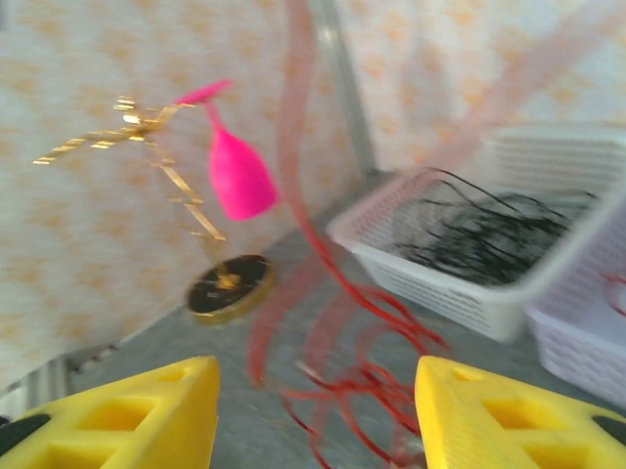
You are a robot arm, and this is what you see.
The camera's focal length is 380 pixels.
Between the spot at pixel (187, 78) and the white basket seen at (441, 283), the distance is 55.6 centimetres.
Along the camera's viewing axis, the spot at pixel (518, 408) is 7.1 centimetres out.
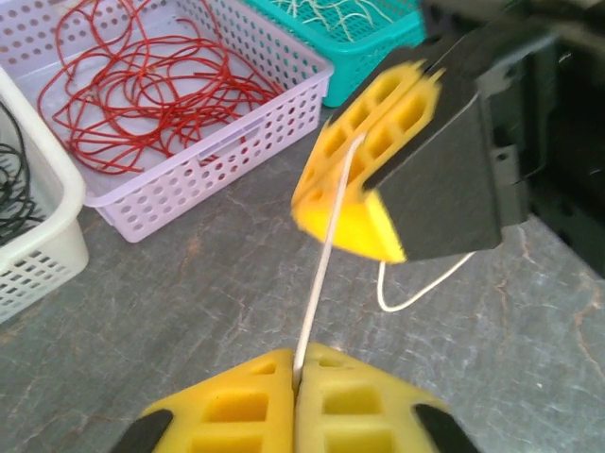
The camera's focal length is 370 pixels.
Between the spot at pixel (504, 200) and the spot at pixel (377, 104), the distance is 5.2 centimetres.
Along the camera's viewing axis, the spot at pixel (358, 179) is 11.1 centimetres out.
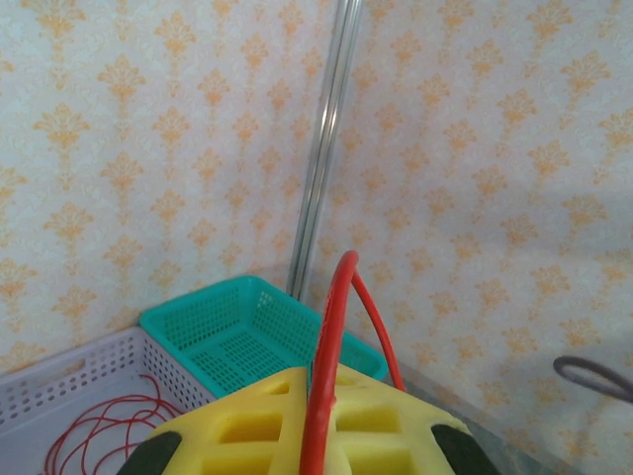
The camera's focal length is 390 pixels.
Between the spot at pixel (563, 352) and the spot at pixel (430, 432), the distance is 71.4 centimetres.
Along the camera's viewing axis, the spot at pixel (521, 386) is 68.5 centimetres out.
